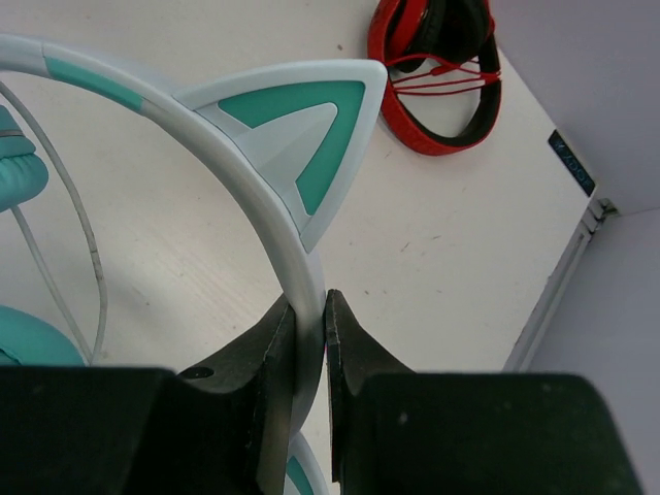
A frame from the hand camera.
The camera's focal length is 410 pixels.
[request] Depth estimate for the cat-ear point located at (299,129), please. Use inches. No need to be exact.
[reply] 4 inches
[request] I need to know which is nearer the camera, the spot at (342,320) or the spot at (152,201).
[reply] the spot at (342,320)
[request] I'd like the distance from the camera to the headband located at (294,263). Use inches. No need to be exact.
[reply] 5 inches
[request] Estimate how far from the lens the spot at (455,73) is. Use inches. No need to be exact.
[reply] 20 inches
